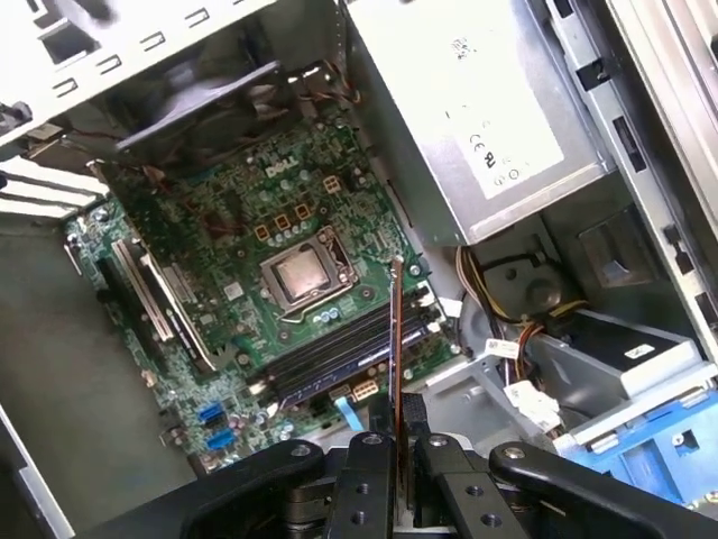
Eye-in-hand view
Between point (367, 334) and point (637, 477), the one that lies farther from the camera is point (367, 334).
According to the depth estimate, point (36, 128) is 20.0 centimeters from the camera.
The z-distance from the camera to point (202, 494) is 8.9 centimeters.
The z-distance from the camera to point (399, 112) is 21.4 centimeters.
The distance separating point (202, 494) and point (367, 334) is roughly 27.0 centimeters.
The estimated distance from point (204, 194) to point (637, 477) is 34.0 centimeters.
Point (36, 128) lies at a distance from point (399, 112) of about 16.8 centimeters.
